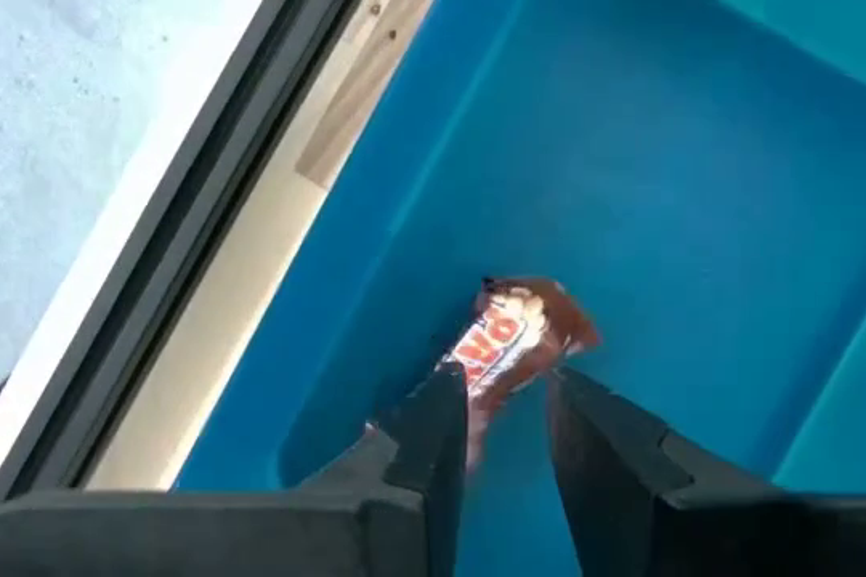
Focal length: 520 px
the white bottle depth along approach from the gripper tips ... not visible
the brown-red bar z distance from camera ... 16.2 centimetres
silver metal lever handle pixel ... not visible
